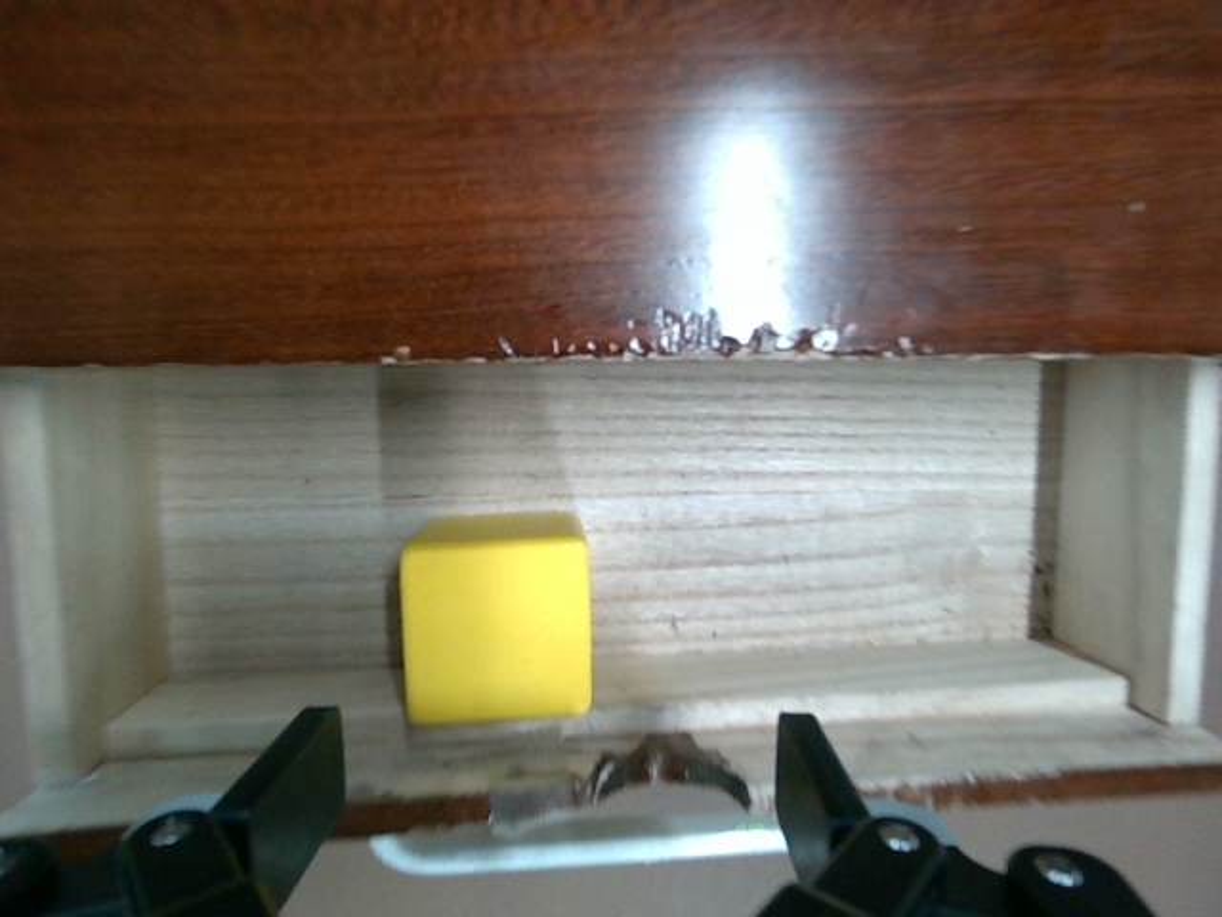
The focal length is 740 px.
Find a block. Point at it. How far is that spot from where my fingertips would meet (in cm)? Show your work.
Where the fingertips would meet: at (567, 730), depth ≈ 16.4 cm
Block: at (493, 616), depth ≈ 19.3 cm
Forward = object depth - fingertip depth = 19.3 - 16.4 = 2.9 cm
Right of the fingertips ≈ -2.1 cm
Down from the fingertips ≈ -1.9 cm
Distance = √(forward² + right² + down²) = √(2.9² + (-2.1)² + (-1.9)²) = 4.1 cm
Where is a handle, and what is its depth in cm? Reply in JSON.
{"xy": [575, 841], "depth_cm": 21.9}
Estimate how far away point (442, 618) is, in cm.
19.2
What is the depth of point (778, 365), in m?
0.247
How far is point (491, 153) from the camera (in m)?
0.149
